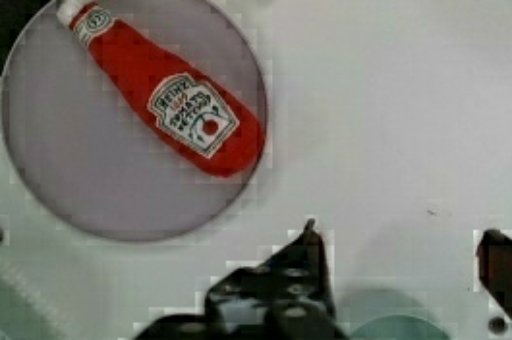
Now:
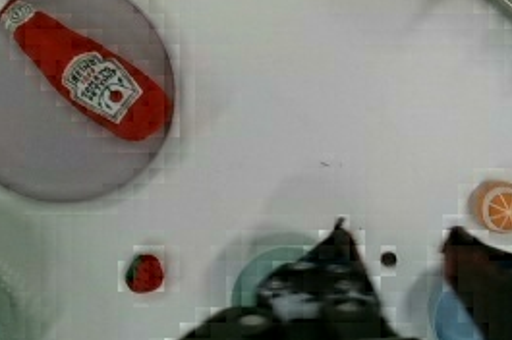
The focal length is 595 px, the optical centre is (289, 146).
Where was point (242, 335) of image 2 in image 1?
on the gripper
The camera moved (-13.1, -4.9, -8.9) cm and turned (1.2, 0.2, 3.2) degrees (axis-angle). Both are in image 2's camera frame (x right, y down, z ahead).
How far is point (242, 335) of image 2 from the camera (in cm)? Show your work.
Same point in image 1: it moves with the camera, so can't triangulate
Depth by eye ≈ 10.9 cm
